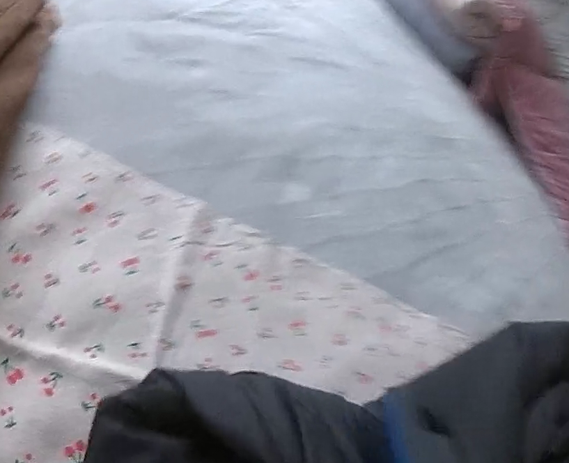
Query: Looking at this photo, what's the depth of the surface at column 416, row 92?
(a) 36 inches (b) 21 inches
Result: (a)
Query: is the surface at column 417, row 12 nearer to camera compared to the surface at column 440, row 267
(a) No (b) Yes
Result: (a)
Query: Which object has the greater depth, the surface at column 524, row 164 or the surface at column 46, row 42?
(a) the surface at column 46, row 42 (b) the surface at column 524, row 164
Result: (b)
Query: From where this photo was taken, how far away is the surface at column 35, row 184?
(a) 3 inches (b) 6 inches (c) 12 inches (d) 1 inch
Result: (c)
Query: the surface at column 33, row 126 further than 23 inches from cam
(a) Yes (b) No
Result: (b)
